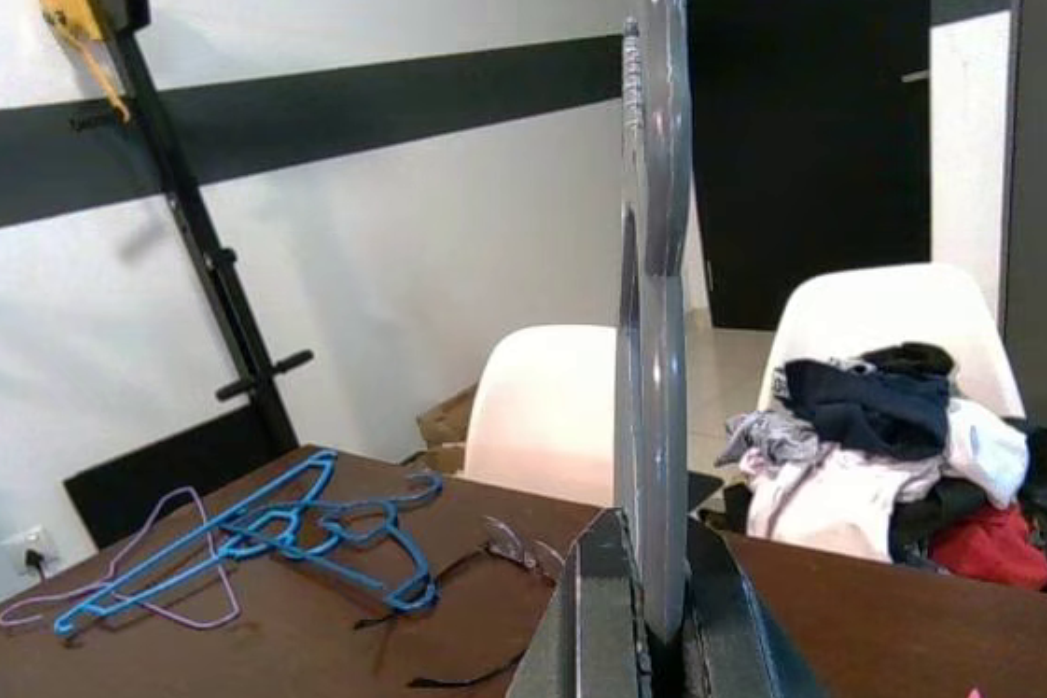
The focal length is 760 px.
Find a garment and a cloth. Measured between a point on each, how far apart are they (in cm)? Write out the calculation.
Garment: pixel (878, 413), depth ≈ 86.3 cm
Cloth: pixel (984, 547), depth ≈ 83.6 cm
Offset in the image plane ≈ 18.4 cm
Depth offset = 86.3 − 83.6 = 2.7 cm
Distance = √(offset in the image plane² + depth offset²) = √(18.4² + 2.7²) = 18.6 cm
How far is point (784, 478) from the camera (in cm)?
91.0
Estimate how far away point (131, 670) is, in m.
0.606
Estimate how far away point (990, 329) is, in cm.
97.5
